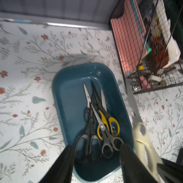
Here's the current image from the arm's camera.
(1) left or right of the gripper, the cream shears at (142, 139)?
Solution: right
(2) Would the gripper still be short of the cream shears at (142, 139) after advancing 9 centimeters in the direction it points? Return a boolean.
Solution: false
